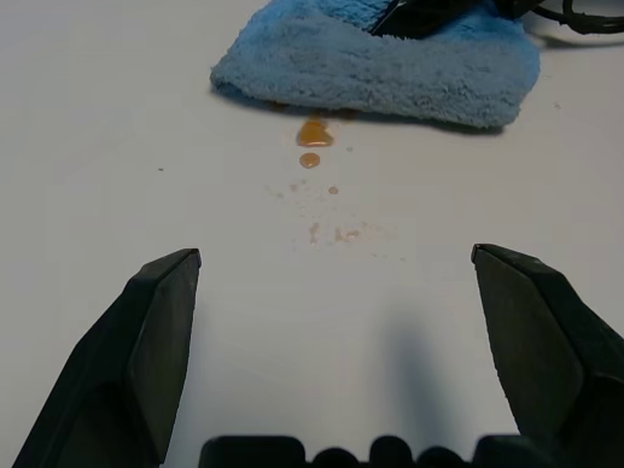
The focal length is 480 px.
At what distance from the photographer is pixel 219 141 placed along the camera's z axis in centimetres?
22.9

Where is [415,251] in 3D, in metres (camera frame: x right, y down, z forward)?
(0.042, 0.007, 0.192)

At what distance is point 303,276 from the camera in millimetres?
181

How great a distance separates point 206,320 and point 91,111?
0.14 metres

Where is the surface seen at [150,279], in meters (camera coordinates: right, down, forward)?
(-0.034, 0.009, 0.099)

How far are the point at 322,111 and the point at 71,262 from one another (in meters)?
0.14

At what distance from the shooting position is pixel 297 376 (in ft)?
0.51

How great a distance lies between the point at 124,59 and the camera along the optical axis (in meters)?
0.27

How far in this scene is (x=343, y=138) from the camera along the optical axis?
0.23 m

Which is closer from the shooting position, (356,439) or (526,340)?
(526,340)

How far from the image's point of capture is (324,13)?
0.25 meters

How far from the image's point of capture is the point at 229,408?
146 mm

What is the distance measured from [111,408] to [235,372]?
7.7 centimetres

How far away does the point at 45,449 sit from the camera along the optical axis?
0.215ft

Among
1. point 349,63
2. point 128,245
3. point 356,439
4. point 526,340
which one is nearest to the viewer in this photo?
point 526,340

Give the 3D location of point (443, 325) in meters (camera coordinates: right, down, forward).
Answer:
(0.047, 0.033, 0.171)

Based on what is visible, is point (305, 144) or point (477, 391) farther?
point (305, 144)

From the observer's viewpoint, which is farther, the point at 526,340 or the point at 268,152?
the point at 268,152

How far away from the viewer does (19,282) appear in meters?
0.17

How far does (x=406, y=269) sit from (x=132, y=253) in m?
0.11

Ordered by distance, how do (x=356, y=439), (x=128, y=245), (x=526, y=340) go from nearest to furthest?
1. (x=526, y=340)
2. (x=356, y=439)
3. (x=128, y=245)

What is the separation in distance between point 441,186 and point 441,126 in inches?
1.77

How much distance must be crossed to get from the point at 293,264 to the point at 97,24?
216mm
